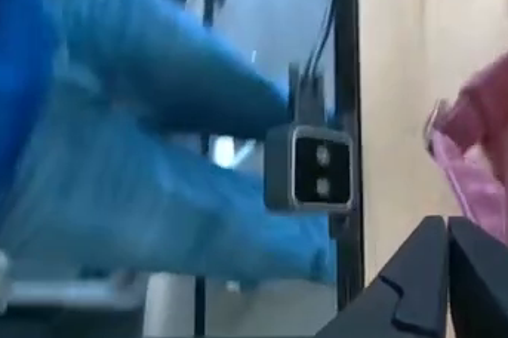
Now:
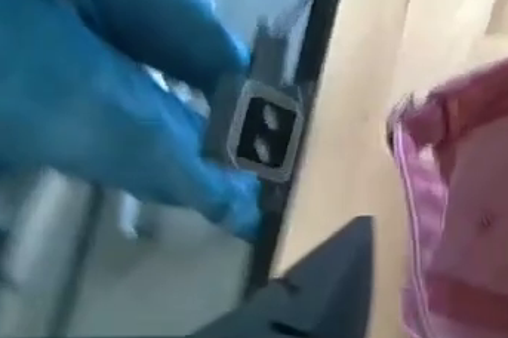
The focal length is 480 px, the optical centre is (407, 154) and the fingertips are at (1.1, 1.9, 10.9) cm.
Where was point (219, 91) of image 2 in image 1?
[269, 144]
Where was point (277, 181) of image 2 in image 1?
[346, 212]
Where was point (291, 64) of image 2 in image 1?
[329, 95]
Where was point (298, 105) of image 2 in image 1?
[345, 134]
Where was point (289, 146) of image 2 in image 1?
[351, 175]
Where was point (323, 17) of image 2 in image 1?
[348, 42]
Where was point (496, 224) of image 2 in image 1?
out of view
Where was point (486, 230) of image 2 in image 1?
out of view
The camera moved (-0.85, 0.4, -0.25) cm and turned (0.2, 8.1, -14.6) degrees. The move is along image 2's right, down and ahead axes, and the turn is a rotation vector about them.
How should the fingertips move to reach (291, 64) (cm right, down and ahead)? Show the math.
In image 1: (329, 95)
Lens distortion: small, but the point shifts too little to triangulate reliably
Estimated depth ≈ 28.4 cm
Right of the camera = (x - centre x) * depth / focal length = (291 - 407) * 28.4 / 480 = -6.9 cm
Down from the camera = (y - centre y) * depth / focal length = (64 - 154) * 28.4 / 480 = -5.3 cm
From the fingertips = (right, down, depth) - fingertips = (-6.9, -5.3, 28.4) - (1.1, 1.9, 10.9) = (-8.0, -7.2, 17.5) cm
Is that point where the fingertips would close? no
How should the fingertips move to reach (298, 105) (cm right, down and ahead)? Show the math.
In image 1: (345, 134)
Lens distortion: small
With the camera's turn undone = (345, 134) rotated by (-0.2, -8.1, 14.6) degrees = (282, 111)
Shift in x = 282 - 298 = -16 px
Pixels from centre = 282 - 407 = -125 px
Depth = (focal length * move right - pixels from centre * move ahead) / shift = (480 * (-0.85) - (-125) * (-0.25)) / (-16) = (-408 - 31.25) / (-16) = -439.25 / (-16) = 27.5 cm
Right of the camera = (x - centre x) * depth / focal length = (298 - 407) * 27.5 / 480 = -6.2 cm
Down from the camera = (y - centre y) * depth / focal length = (105 - 154) * 27.5 / 480 = -2.8 cm
From the fingertips = (right, down, depth) - fingertips = (-6.2, -2.8, 27.5) - (1.1, 1.9, 10.9) = (-7.3, -4.7, 16.6) cm
Is that point where the fingertips would close? no
